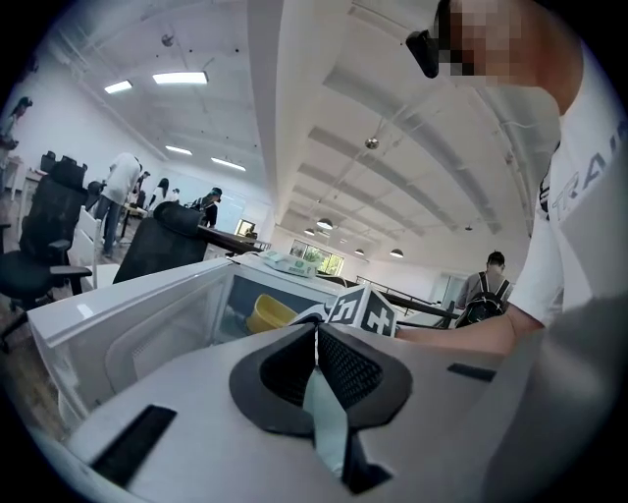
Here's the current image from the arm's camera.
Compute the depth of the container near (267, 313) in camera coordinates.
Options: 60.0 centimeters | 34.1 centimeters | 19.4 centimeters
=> 34.1 centimeters
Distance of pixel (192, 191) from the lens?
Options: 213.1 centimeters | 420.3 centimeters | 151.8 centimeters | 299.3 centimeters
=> 420.3 centimeters
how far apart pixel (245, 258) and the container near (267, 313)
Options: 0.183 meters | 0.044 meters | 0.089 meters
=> 0.183 meters
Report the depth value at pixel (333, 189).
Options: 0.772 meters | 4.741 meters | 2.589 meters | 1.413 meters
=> 4.741 meters
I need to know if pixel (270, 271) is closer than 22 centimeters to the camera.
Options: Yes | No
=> No
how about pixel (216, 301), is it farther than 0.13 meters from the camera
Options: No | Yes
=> Yes
